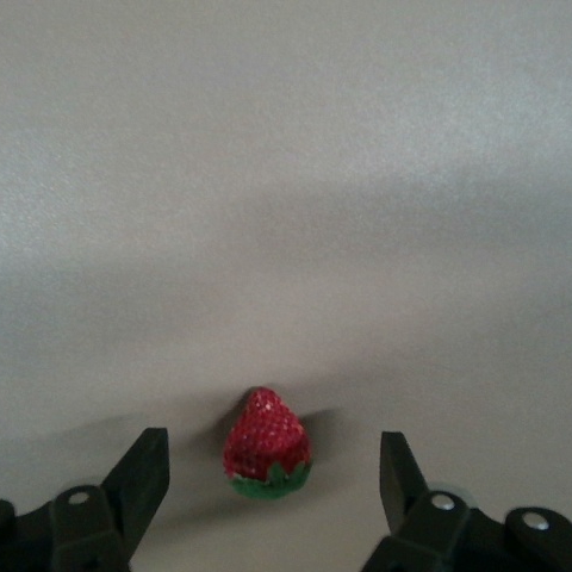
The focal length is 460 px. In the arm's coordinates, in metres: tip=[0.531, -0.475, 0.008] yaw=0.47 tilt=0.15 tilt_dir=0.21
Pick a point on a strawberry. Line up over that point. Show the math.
Strawberry: pixel (265, 445)
Going straight down, the gripper lands at: (273, 465)
Error right in the picture ≈ -0.004 m
Error up in the picture ≈ 0.012 m
Picture right, in the arm's axes = (cos(yaw), sin(yaw)) = (cos(0.47), sin(0.47)) = (0.892, 0.453)
Picture up, in the arm's axes = (-sin(yaw), cos(yaw)) = (-0.453, 0.892)
Move = error right × picture right + error up × picture up = -0.004 × (0.892, 0.453) + 0.012 × (-0.453, 0.892) = (-0.009, 0.009) m
New position = tip + move = (0.531, -0.475) + (-0.009, 0.009) = (0.522, -0.466) m
Length of the move = √((-0.009)² + 0.009²) = 0.013 m
Lined up to begin with (within 0.02 m)? 0.013 < 0.02, so yes
